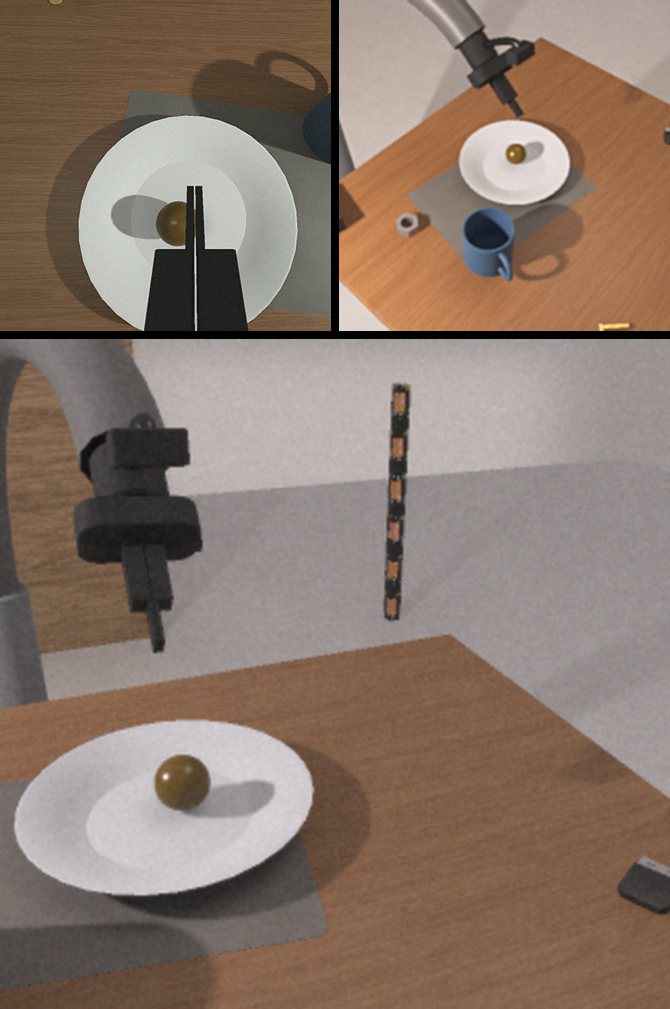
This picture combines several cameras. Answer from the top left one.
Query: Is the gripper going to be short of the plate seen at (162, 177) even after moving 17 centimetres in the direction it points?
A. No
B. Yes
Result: A
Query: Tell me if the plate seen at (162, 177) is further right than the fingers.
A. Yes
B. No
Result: B
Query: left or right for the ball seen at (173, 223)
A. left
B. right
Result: A
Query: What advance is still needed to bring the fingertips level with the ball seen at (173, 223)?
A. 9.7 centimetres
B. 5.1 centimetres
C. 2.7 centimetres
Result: B
